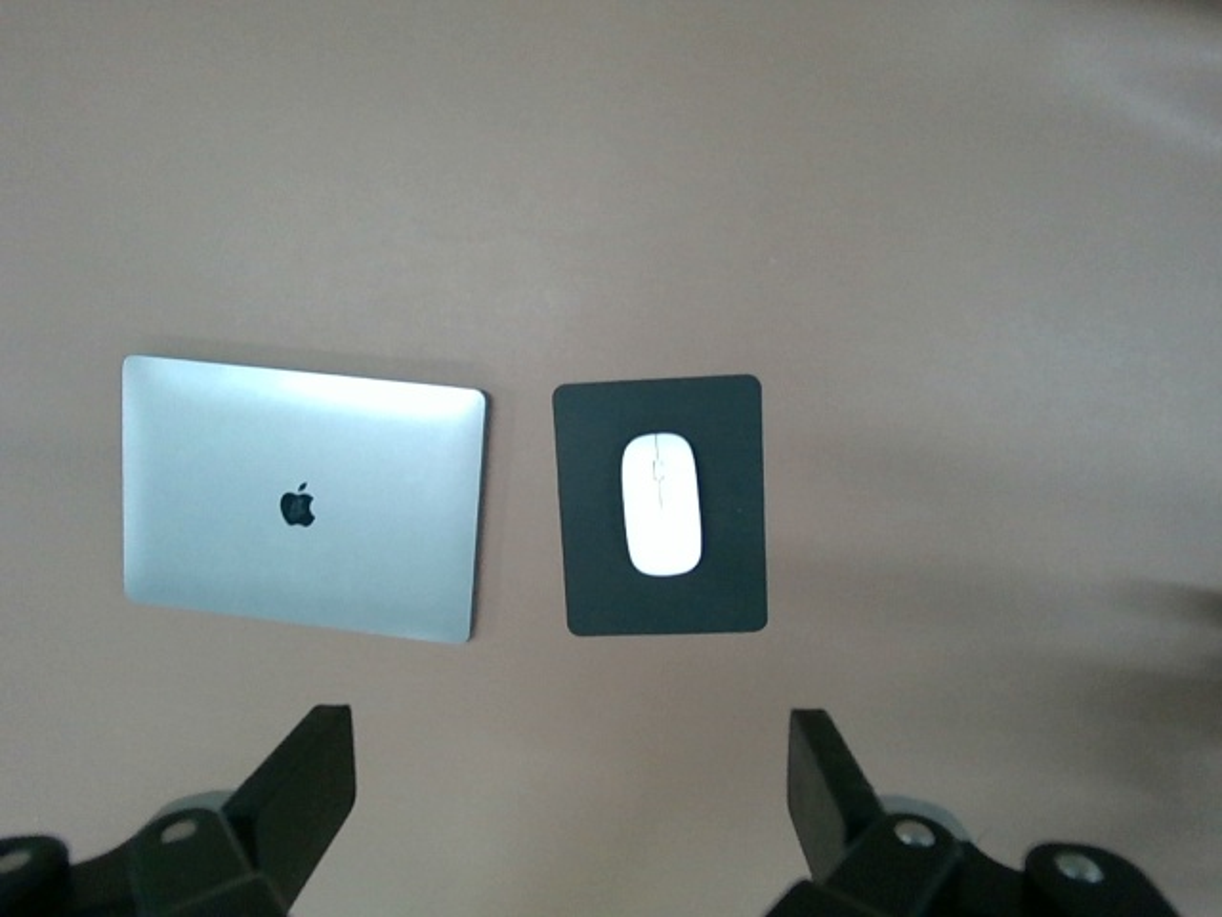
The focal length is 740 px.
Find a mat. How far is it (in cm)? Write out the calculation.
Pixel: (594, 572)
Edges: (656, 380), (668, 632)
Apparent span = √((668 − 656)² + (632 − 380)²) = 252 px
Actual span ≈ 20.7 cm
Depth = focal length × actual span / apparent span = 740 × 20.7 / 252 = 60.8 cm
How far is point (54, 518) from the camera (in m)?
0.63
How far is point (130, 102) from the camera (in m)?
0.58
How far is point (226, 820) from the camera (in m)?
0.11
